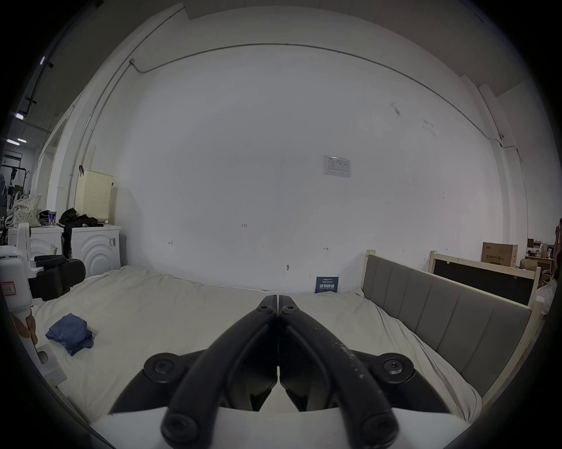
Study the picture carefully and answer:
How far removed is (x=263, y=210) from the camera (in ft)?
3.91

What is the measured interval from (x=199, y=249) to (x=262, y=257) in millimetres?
505

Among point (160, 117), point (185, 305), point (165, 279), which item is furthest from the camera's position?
point (160, 117)

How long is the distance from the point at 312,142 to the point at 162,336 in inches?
59.34

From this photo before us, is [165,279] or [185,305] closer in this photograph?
[185,305]

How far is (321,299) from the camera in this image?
1021mm

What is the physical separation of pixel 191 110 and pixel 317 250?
1.71 m

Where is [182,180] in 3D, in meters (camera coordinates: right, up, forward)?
(-0.820, 0.370, 1.192)

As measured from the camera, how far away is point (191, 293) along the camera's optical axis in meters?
0.90

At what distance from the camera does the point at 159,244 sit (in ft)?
3.90

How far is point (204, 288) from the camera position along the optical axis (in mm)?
1010

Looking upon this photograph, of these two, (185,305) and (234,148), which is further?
(234,148)

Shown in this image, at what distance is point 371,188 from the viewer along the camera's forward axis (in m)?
1.20

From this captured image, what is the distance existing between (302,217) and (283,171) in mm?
375

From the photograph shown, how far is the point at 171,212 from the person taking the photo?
3.908 feet

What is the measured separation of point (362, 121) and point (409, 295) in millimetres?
1416

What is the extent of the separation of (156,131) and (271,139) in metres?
1.21

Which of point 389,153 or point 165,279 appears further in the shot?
point 389,153

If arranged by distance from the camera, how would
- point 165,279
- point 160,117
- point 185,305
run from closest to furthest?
point 185,305, point 165,279, point 160,117

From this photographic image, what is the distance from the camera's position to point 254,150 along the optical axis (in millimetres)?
1192

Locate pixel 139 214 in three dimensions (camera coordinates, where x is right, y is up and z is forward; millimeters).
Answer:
(-1344, 98, 1192)

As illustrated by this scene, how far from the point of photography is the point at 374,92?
1.20 metres

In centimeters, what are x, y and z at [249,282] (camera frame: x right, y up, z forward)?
(-24.1, -43.2, 118.4)
